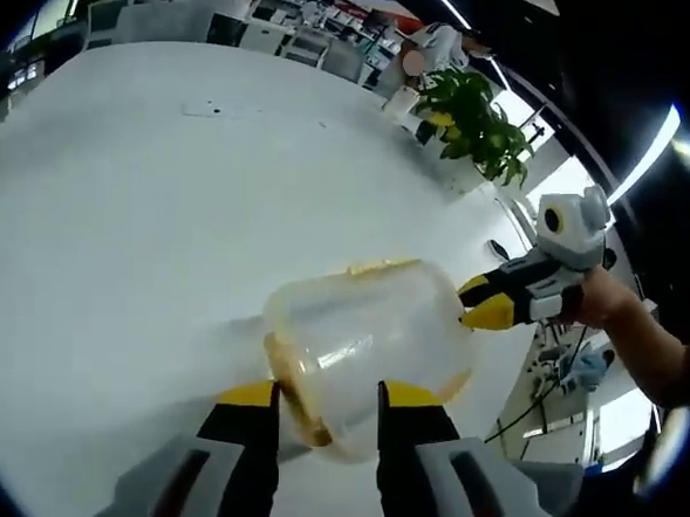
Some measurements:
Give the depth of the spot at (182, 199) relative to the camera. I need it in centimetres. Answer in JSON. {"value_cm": 19.7}
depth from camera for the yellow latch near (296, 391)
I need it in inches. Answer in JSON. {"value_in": 4.0}
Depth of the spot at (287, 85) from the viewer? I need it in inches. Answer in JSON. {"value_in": 19.6}
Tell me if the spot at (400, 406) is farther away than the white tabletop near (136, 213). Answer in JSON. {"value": false}
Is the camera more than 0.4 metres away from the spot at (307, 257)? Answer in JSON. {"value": false}
